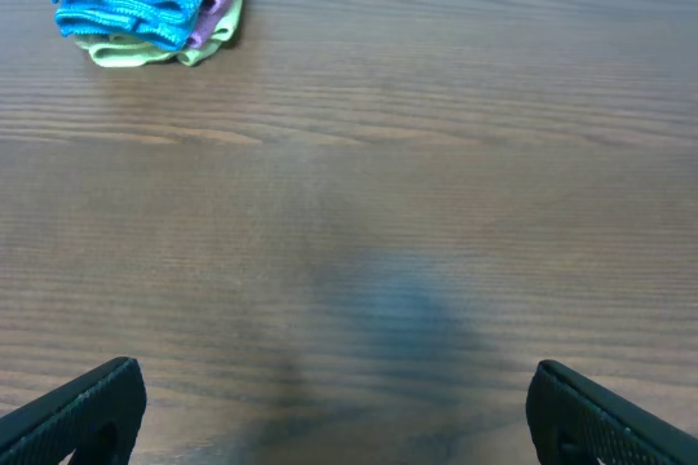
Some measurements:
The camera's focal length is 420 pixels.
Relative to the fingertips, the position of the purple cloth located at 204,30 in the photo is higher.
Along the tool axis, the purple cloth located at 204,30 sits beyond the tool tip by 32 cm.
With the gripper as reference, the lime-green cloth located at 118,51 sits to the left.
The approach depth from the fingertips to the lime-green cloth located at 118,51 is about 30 cm.
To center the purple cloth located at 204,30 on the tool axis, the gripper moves 11 cm left and 7 cm up.
